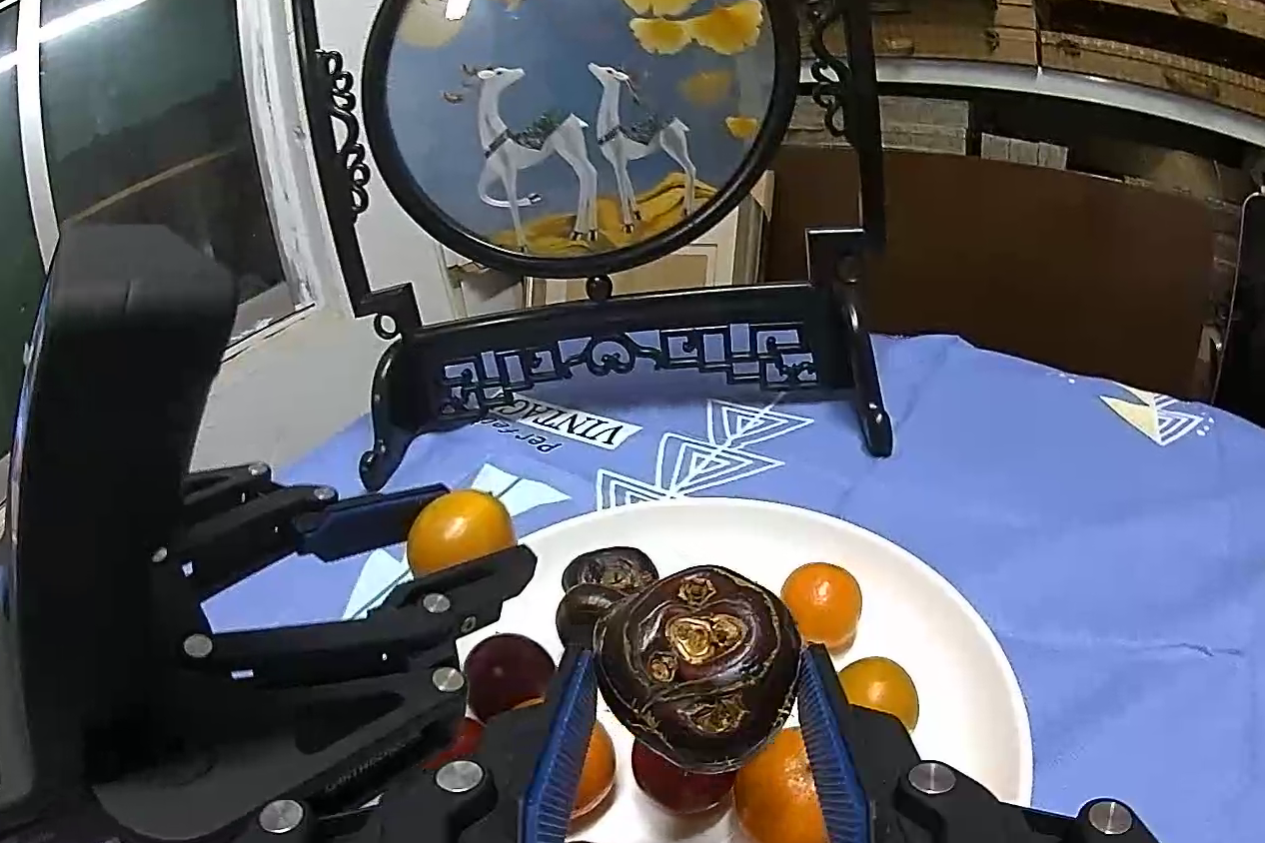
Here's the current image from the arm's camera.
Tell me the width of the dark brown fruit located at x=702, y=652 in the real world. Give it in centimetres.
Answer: Approximately 3.8 cm.
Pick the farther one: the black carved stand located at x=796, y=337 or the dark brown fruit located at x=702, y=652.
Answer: The black carved stand.
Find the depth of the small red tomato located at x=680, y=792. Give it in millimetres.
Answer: Approximately 185 mm.
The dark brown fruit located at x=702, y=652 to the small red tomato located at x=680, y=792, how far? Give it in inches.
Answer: Approximately 3.8 in.
